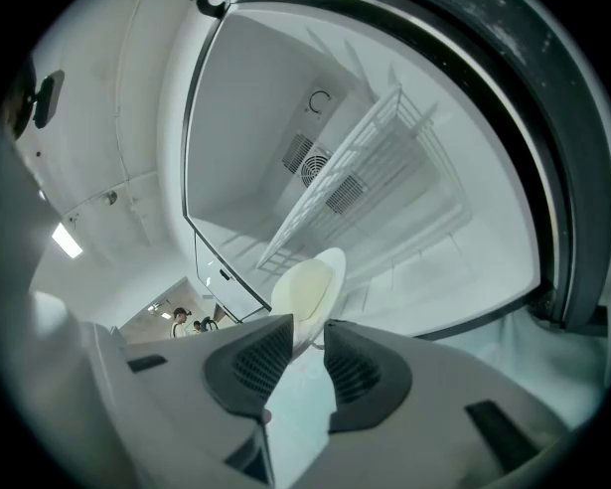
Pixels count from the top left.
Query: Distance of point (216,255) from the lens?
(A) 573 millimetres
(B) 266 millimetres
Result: (B)
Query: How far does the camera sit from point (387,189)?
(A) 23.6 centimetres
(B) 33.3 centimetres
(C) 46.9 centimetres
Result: (A)
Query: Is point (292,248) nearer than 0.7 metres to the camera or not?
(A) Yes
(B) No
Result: (A)
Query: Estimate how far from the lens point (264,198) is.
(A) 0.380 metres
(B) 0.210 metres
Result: (A)
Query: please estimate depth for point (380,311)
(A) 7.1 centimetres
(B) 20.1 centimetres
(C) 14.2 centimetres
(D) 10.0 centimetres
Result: (B)
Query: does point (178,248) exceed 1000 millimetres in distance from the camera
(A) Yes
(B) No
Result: (A)
